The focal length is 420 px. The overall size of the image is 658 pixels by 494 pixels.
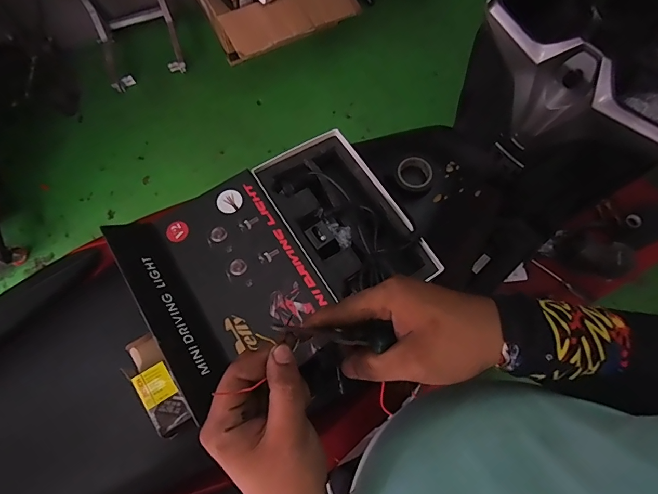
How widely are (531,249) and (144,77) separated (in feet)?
5.749

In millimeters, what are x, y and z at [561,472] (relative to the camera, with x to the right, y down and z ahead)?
(125, 121, 223)

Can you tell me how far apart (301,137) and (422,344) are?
5.151ft

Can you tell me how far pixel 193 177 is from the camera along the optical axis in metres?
1.679

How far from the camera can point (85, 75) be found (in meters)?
1.892

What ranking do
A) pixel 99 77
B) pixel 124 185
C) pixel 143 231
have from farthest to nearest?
1. pixel 99 77
2. pixel 124 185
3. pixel 143 231

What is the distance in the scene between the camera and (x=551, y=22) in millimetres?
703

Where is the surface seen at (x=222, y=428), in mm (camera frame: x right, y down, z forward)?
(-70, 119, 274)

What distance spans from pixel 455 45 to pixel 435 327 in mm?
1727

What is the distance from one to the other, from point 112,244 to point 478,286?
3.291ft

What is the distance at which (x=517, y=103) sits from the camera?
0.828 meters

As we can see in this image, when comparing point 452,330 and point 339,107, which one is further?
point 339,107

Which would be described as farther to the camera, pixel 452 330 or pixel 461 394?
pixel 461 394

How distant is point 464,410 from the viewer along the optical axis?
0.323 metres

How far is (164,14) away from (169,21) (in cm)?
3.8

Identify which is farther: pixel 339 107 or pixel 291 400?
pixel 339 107

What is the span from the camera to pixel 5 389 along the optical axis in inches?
18.30

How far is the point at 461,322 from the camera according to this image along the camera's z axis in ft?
0.947

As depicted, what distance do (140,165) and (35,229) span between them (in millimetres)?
456

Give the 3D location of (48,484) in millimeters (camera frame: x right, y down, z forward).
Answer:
(-296, 250, 439)

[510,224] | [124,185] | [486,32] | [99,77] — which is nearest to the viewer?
[486,32]

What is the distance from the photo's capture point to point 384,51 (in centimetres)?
185.8

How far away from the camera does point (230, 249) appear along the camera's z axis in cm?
44.7
